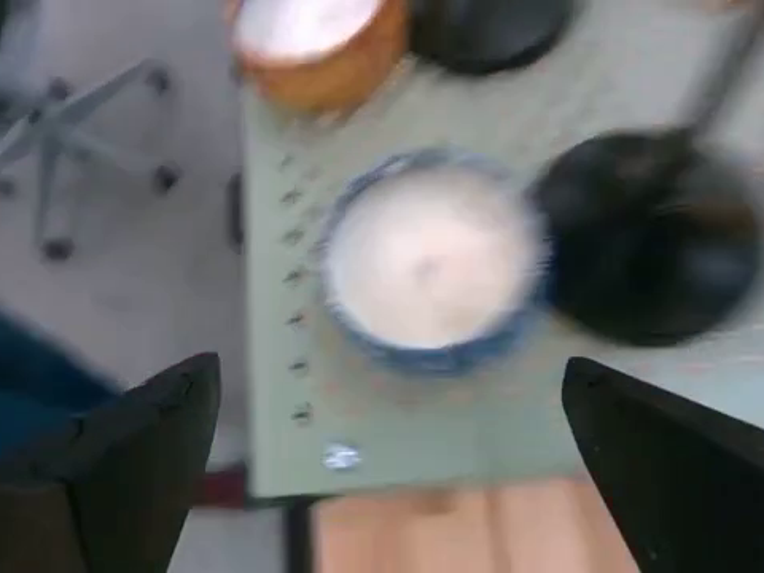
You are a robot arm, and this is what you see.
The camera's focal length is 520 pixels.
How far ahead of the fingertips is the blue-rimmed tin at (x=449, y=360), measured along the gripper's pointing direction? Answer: 3.3 cm
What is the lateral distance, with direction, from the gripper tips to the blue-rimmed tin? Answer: Right: 1.8 cm
